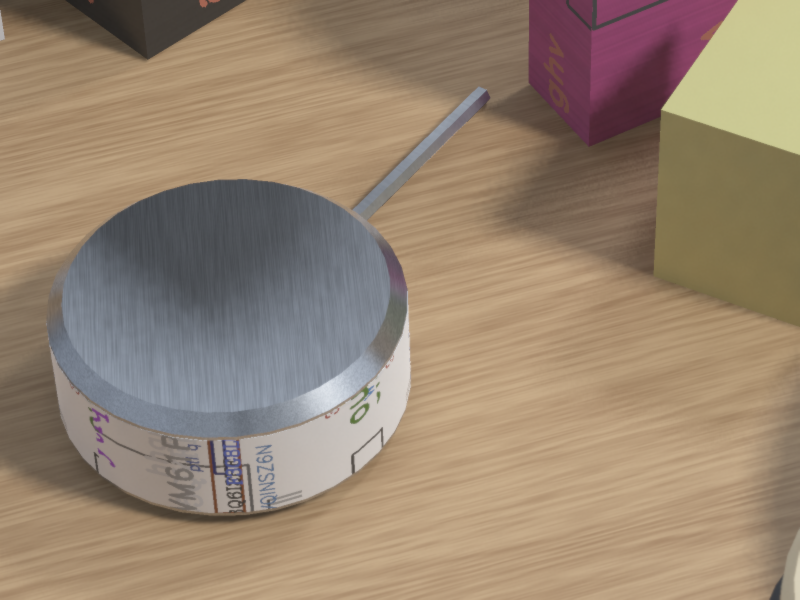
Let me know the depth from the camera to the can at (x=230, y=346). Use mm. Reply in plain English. The distance from the camera to the can at (x=230, y=346) is 688 millimetres.
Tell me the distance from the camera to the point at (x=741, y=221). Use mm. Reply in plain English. In camera coordinates, the point at (x=741, y=221) has a depth of 722 millimetres.
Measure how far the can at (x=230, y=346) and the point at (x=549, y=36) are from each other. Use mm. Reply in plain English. The estimated distance from the point at (x=549, y=36) to the can at (x=230, y=346) is 143 millimetres.
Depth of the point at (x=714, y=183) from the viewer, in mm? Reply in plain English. The point at (x=714, y=183) appears at a camera distance of 718 millimetres.
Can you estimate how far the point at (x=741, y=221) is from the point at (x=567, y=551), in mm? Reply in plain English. The straight-line distance between the point at (x=567, y=551) and the point at (x=741, y=221) is 95 millimetres.
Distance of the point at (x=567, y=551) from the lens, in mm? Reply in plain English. The point at (x=567, y=551) has a depth from the camera of 688 millimetres.
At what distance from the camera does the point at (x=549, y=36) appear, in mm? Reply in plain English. The point at (x=549, y=36) sits 779 millimetres from the camera.
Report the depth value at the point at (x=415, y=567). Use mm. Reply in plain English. The point at (x=415, y=567) is at a depth of 686 millimetres.
